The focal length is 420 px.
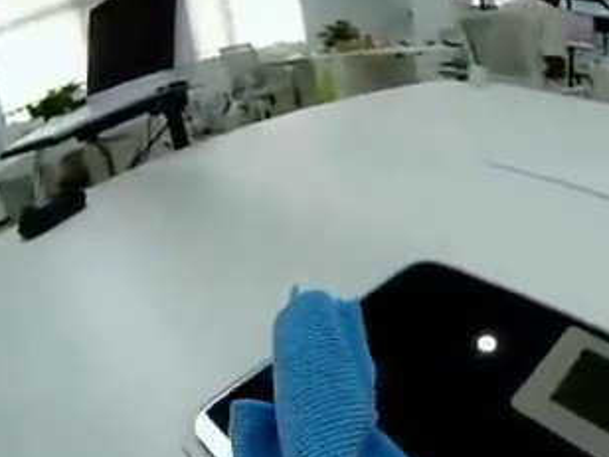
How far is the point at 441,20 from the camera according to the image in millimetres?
5129

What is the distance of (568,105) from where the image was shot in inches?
26.47

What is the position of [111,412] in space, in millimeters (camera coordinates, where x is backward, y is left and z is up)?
(-168, 92, -84)

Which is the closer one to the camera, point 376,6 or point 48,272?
point 48,272

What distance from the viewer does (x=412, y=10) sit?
556.8 centimetres

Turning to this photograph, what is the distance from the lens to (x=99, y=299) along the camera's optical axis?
266 mm

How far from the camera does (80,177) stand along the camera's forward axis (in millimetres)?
3247

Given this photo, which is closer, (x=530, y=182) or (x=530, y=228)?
(x=530, y=228)

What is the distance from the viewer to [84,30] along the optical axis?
12.414 ft

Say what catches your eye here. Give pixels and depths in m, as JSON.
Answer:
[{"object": "cloth", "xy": [321, 410], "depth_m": 0.103}, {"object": "monitor", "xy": [139, 18], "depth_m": 0.685}]

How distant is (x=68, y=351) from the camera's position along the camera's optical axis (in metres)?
0.218

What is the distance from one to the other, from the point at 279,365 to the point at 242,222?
227 millimetres

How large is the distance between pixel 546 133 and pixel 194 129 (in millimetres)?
4187

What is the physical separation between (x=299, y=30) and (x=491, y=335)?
223.42 inches

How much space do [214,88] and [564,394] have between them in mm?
4649

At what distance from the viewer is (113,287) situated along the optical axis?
277 millimetres

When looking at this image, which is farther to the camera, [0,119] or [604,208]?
[0,119]

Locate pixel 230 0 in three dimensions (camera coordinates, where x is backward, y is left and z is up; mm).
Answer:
(-4586, 882, 2865)
